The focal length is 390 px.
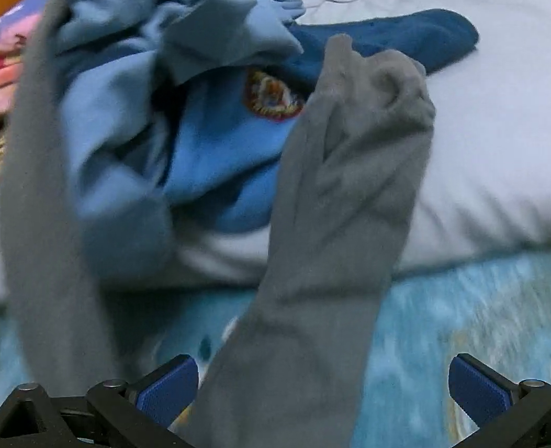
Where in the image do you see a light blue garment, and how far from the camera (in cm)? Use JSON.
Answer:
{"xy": [204, 132], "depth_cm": 24.4}

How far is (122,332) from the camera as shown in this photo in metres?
0.328

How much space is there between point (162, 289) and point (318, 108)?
204mm

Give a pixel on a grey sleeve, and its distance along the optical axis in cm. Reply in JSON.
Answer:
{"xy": [330, 237], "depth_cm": 24.4}

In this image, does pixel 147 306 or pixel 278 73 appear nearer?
pixel 278 73

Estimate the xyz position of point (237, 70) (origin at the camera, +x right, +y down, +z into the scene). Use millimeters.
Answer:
(-28, -108, 260)

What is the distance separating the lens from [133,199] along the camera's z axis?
19.6 centimetres

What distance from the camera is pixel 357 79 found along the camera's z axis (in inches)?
10.03

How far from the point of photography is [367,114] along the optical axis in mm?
240

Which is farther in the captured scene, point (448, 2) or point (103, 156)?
point (448, 2)

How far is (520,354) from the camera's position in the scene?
0.664 feet

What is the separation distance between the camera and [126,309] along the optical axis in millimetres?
339

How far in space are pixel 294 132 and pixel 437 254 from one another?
12.6 centimetres

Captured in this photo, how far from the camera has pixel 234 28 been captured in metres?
0.212

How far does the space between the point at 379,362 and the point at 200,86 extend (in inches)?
8.55

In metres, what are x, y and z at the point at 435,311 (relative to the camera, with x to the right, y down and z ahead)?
(0.107, 0.057, 0.241)

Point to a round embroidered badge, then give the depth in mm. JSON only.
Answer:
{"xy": [272, 96], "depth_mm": 271}

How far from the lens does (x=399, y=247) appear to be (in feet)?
0.815

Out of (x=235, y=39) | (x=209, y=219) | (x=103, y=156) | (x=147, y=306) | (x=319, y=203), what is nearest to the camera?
(x=103, y=156)

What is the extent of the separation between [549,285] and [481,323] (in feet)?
0.194
